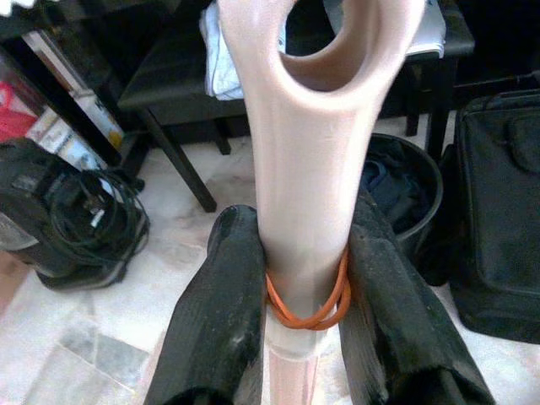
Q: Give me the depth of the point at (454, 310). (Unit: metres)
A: 0.731
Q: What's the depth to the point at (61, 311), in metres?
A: 1.016
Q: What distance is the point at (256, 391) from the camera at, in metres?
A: 0.063
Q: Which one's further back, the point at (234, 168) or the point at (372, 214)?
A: point at (234, 168)
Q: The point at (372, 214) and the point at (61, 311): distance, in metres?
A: 1.188
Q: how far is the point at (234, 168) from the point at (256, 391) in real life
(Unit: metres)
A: 1.140
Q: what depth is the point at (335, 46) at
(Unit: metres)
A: 0.066
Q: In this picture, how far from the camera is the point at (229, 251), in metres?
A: 0.070
